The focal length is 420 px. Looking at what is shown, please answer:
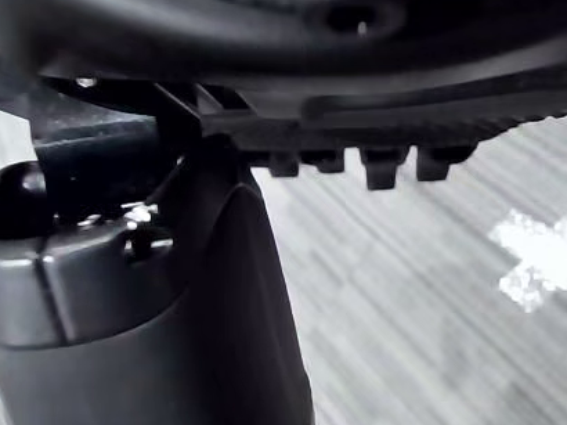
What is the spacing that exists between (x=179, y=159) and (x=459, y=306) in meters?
0.668

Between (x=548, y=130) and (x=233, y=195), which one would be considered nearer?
(x=233, y=195)

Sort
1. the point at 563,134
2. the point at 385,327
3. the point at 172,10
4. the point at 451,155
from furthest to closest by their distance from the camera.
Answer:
the point at 385,327 > the point at 563,134 > the point at 451,155 > the point at 172,10

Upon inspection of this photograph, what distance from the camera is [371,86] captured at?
0.059 meters

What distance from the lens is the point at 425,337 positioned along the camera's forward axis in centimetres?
68.3

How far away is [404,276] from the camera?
2.270 feet

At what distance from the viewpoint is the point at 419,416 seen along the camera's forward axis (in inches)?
27.89

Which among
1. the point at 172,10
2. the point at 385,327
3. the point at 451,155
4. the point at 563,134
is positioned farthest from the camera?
the point at 385,327

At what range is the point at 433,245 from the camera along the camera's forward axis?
25.81 inches

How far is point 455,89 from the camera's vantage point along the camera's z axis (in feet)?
0.216

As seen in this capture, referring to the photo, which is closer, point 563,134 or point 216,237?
point 216,237

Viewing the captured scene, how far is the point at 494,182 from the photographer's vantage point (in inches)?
22.86

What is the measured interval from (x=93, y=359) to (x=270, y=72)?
0.044m

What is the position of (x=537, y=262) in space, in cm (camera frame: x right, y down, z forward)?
(35.5, 7.0, 56.4)

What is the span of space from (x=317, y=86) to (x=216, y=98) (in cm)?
1.7

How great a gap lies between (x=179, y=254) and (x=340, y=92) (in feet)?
0.106

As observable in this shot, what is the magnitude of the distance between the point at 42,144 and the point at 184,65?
0.025m

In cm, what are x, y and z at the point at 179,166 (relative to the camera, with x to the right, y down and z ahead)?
(-1.5, -0.7, 6.3)

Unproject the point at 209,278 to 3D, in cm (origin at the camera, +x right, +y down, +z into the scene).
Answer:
(-1.1, 1.0, 6.3)

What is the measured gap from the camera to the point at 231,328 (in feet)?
0.217

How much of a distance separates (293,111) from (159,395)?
0.152 feet

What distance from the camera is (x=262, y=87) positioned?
2.37 inches
